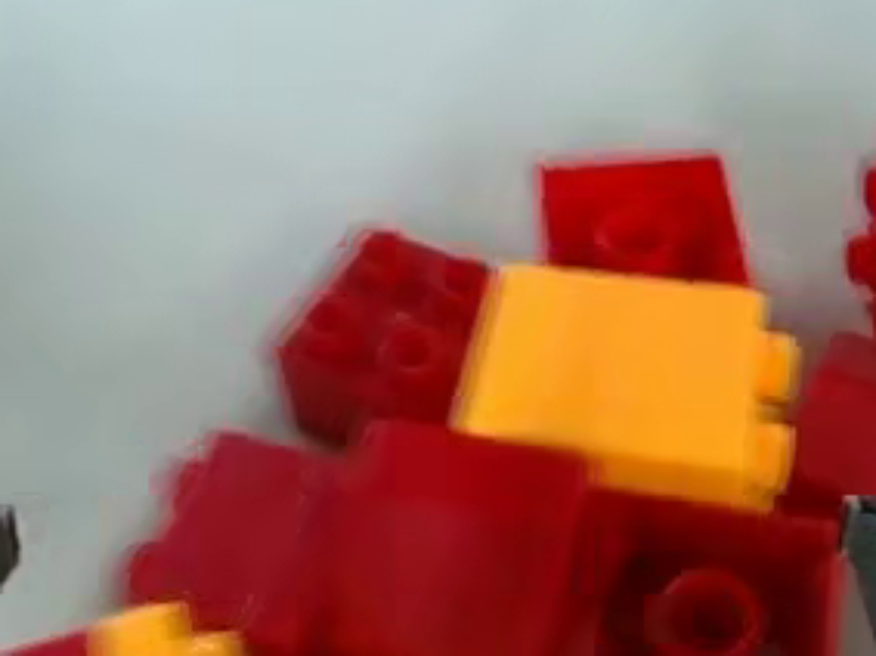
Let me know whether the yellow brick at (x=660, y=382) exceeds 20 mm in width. yes
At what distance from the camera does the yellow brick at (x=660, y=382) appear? 15.8 cm
